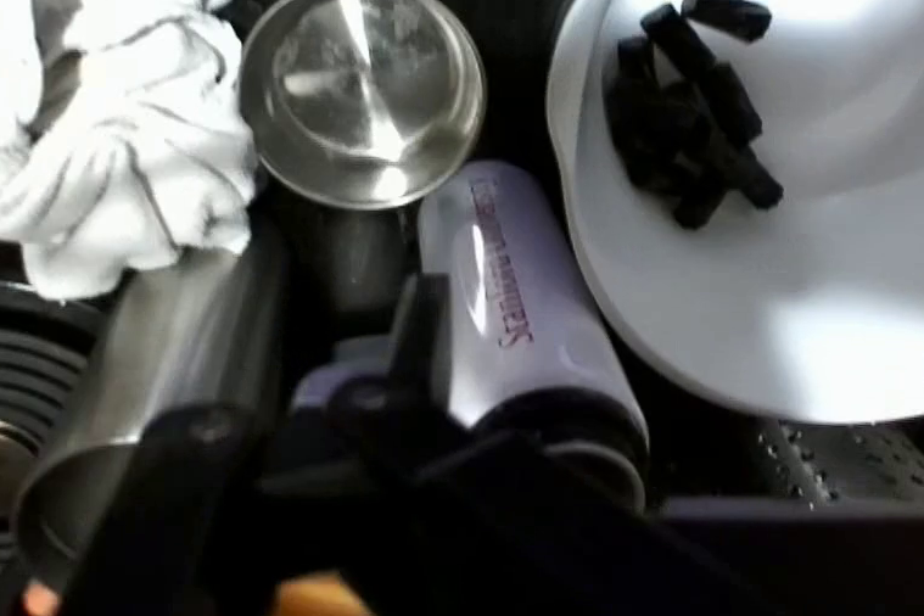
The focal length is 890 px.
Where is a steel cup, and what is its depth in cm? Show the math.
Position in the image: (364, 90)
Opposite edges: (243, 77), (485, 107)
Apparent size = sqrt((485 - 243)^2 + (107 - 77)^2) = 244 px
True size ≈ 10.7 cm
Distance from the camera = focal length * true size / apparent size = 890 * 10.7 / 244 = 39.0 cm
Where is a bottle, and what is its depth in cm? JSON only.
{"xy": [527, 291], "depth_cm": 33.4}
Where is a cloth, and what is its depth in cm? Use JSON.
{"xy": [101, 95], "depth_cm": 34.2}
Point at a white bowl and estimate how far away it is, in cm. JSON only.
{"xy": [906, 132], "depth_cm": 45.4}
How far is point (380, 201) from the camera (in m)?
0.42
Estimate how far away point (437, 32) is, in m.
0.41
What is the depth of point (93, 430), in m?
0.32
